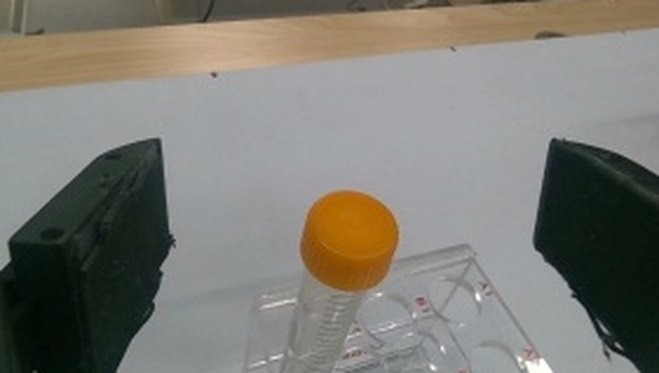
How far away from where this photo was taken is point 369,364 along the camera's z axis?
145 millimetres

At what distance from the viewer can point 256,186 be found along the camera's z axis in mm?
279

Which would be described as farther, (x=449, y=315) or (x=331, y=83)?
(x=331, y=83)

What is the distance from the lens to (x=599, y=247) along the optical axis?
3.50 inches

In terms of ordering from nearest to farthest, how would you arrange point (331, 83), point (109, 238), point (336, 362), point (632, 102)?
1. point (109, 238)
2. point (336, 362)
3. point (331, 83)
4. point (632, 102)

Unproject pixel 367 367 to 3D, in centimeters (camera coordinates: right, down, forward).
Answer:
(1.0, 5.0, 14.4)

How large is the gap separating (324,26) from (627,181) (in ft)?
1.311

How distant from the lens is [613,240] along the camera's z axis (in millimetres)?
86

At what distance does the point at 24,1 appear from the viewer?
1613 mm

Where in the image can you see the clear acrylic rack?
(458, 367)

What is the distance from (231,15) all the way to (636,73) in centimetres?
152.3

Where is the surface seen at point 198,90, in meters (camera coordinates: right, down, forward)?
(-0.087, -0.064, 0.330)

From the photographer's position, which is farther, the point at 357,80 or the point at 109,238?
the point at 357,80

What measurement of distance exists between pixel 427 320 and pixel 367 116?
7.88 inches

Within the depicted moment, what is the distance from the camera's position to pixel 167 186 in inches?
10.57

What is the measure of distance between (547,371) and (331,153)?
0.596ft

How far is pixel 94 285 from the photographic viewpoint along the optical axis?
0.066m

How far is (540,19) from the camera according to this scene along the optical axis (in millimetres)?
535
